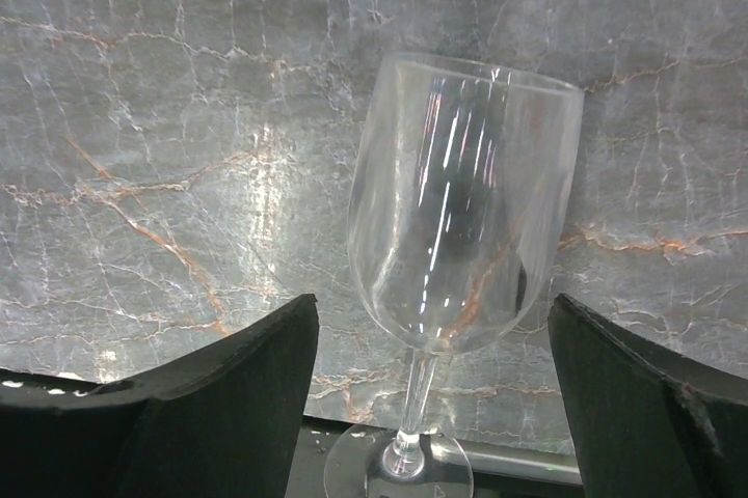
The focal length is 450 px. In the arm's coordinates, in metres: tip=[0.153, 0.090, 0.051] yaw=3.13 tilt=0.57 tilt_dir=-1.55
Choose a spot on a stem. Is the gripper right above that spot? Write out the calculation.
Stem: pixel (402, 457)
Spot straight below the gripper: (436, 260)
Error right in the image ≈ -0.018 m
Error up in the image ≈ -0.109 m
Image right, in the arm's axes = (cos(yaw), sin(yaw)) = (cos(3.13), sin(3.13)) = (-1.000, 0.012)
Image up, in the arm's axes = (-sin(yaw), cos(yaw)) = (-0.012, -1.000)
Move = error right × image right + error up × image up = -0.018 × (-1.000, 0.012) + (-0.109) × (-0.012, -1.000) = (0.019, 0.109) m
Goal = tip + move = (0.153, 0.090) + (0.019, 0.109) = (0.172, 0.199) m
Distance to move = √(0.019² + 0.109²) = 0.111 m
Lined up (within 0.02 m)? 0.111 ≥ 0.02, so no
